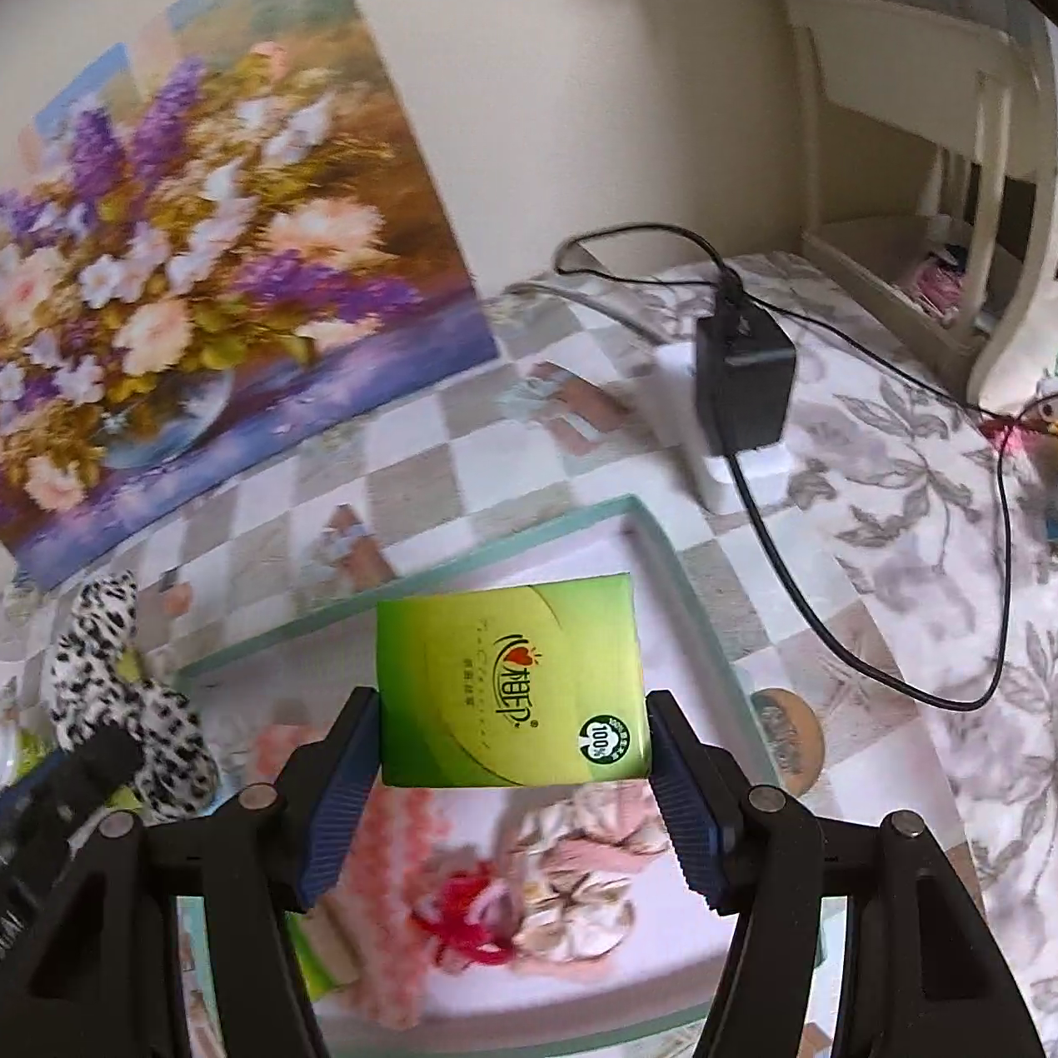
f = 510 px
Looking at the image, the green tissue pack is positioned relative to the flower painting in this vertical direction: down.
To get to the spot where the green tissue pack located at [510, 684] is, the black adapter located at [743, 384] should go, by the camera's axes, 0.103 metres left, 0.105 metres down and 0.088 metres back.
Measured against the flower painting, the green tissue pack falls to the right in the image.
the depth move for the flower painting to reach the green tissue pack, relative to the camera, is closer
